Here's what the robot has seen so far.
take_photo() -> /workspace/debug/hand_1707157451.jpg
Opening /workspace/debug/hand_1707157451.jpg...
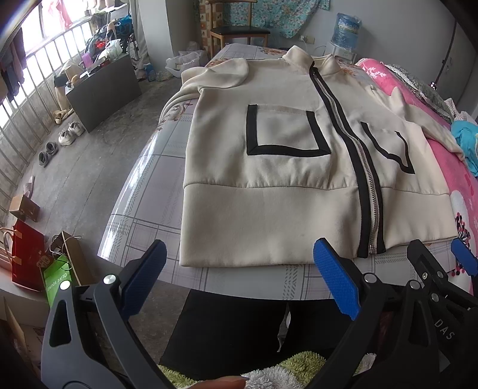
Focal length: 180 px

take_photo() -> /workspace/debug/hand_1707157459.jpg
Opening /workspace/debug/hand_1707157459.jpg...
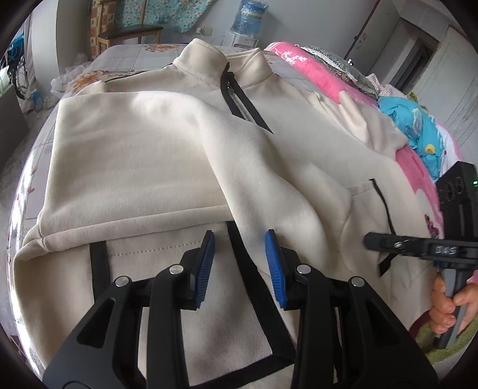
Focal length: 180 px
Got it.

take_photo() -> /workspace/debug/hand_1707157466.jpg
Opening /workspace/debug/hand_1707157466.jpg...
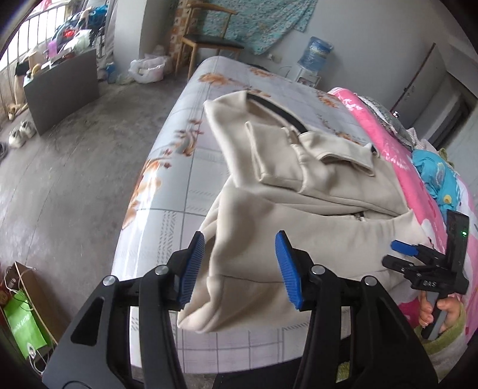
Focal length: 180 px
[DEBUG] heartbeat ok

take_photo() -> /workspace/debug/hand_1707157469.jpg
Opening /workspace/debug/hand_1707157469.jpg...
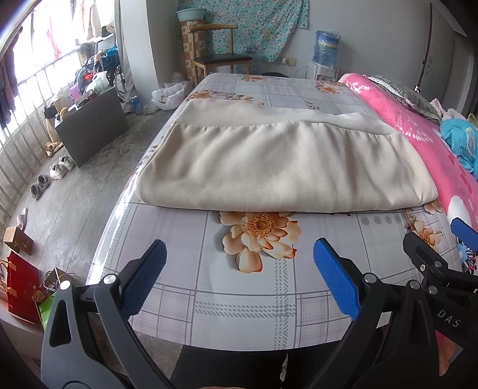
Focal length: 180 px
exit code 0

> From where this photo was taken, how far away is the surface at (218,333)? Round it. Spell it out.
five inches
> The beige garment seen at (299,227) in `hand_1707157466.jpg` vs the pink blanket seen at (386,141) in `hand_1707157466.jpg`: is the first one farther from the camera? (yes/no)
no
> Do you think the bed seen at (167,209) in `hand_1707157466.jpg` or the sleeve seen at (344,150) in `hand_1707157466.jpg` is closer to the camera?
the bed
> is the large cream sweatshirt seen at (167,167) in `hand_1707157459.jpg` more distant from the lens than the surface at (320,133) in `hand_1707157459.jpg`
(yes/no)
no
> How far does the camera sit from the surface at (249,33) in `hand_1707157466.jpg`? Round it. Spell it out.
fifty-four inches
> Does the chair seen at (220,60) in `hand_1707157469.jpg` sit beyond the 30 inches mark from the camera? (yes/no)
yes
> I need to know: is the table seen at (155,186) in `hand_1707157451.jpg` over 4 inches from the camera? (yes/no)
yes
